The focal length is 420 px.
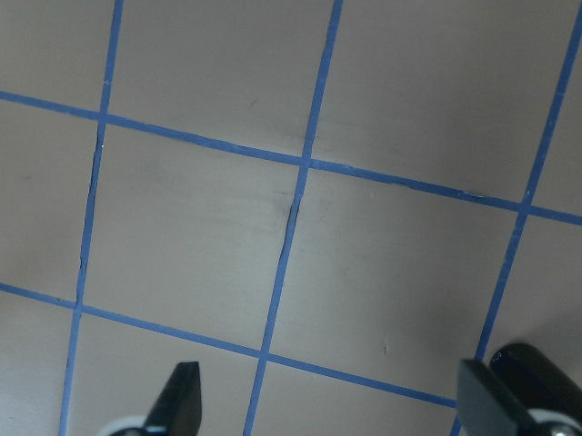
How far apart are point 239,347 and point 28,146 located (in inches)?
13.80

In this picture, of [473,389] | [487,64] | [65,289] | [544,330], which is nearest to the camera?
[473,389]

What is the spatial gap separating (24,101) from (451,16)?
1.608ft

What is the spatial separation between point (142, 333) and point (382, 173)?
35.0cm

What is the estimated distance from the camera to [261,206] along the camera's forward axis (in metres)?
0.481

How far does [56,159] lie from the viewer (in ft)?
1.646

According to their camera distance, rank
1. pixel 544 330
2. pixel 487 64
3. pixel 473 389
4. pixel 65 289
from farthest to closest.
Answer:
pixel 65 289 > pixel 544 330 > pixel 487 64 > pixel 473 389

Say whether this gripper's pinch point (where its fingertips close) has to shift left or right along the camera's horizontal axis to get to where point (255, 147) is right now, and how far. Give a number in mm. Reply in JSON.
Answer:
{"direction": "left", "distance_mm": 57}

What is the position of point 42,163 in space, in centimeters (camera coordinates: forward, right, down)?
(50.5, -30.4, -6.5)

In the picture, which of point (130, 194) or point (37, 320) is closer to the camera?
point (130, 194)

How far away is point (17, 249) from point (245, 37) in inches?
15.09

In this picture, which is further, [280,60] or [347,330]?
[347,330]

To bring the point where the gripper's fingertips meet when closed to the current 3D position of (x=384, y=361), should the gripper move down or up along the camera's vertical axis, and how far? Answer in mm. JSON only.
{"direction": "down", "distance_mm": 110}

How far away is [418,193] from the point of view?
45.9 centimetres

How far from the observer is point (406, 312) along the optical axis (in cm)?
48.0

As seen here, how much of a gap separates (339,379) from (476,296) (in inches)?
7.26

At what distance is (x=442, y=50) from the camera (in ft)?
1.427

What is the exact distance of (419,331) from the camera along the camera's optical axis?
48.1 cm

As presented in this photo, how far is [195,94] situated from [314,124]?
0.454 feet

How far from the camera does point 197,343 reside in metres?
0.515

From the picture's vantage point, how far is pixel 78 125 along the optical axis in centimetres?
49.2

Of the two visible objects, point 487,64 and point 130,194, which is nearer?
point 487,64

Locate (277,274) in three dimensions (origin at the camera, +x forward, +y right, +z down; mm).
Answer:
(491, -20, 67)

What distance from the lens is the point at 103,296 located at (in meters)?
0.521

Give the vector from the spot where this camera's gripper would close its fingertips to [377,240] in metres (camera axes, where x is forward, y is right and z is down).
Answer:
(0.311, 0.081, -0.033)

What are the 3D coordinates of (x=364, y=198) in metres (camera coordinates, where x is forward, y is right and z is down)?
(0.467, 0.077, -0.021)

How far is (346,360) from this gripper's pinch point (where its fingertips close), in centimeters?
35.7
